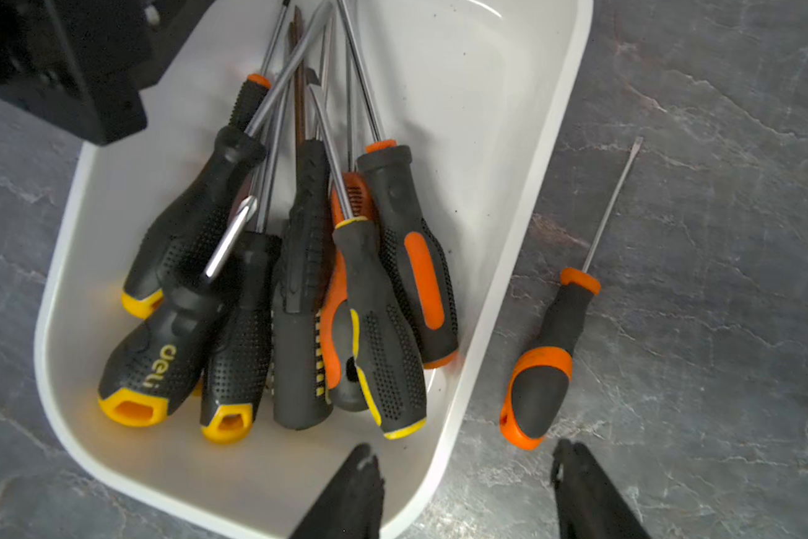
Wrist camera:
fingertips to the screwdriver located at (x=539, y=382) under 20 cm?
Yes
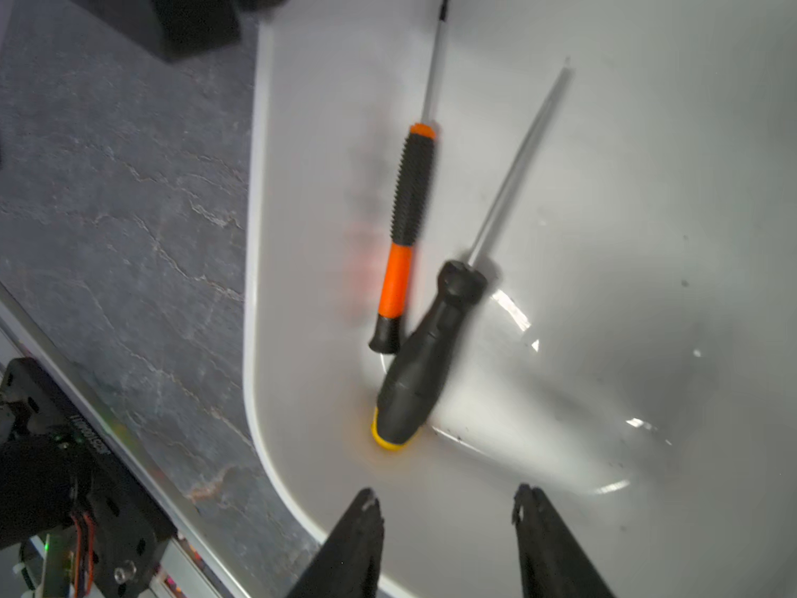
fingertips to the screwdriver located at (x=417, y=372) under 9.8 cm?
Yes
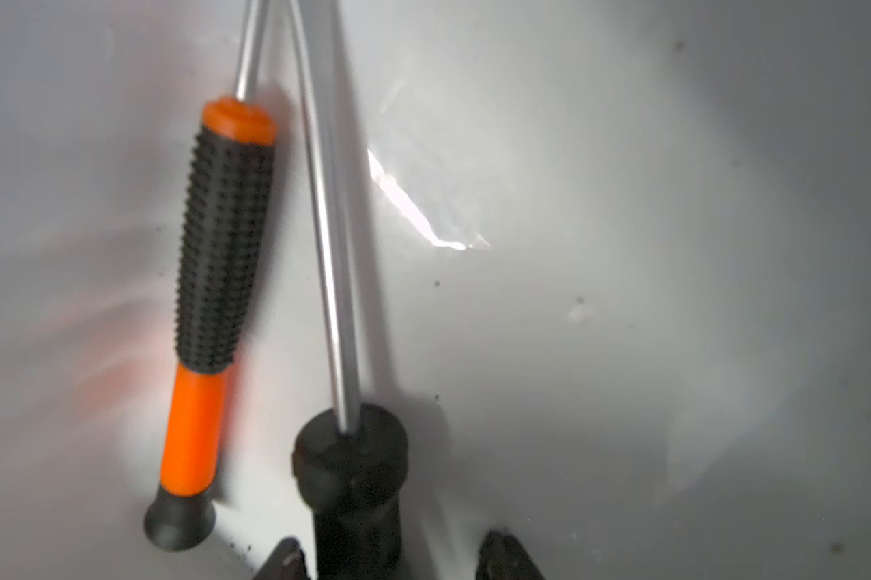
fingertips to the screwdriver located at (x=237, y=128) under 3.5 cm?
No
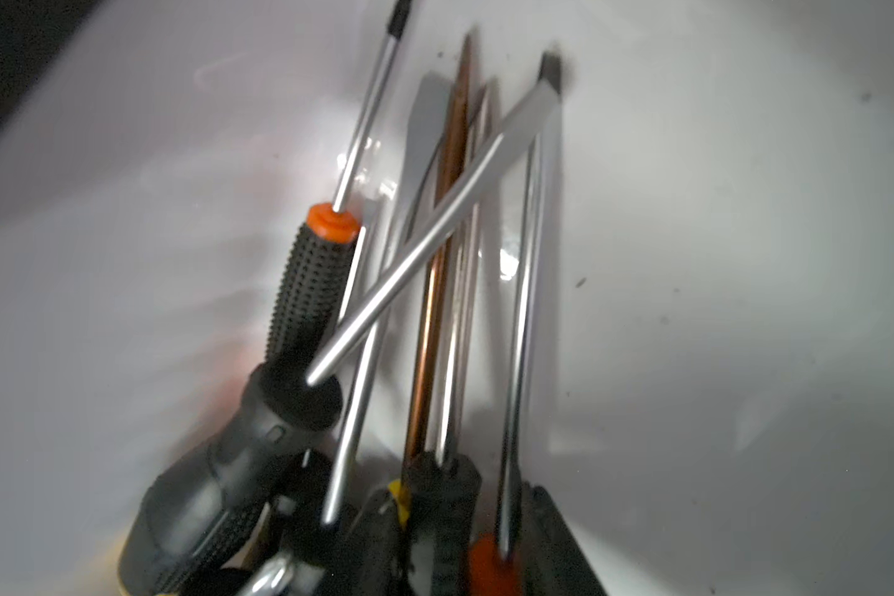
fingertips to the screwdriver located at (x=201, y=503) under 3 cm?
No
